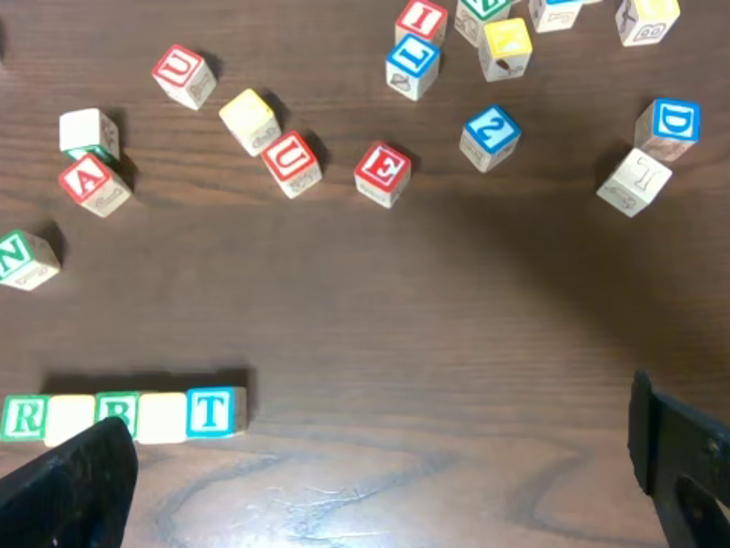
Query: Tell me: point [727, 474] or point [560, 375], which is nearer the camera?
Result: point [727, 474]
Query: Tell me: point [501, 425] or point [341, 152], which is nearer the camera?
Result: point [501, 425]
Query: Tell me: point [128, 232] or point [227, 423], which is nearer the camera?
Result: point [227, 423]
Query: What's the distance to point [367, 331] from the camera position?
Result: 346 millimeters
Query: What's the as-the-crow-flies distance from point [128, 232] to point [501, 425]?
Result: 303 millimeters
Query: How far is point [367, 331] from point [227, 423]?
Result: 109 millimeters
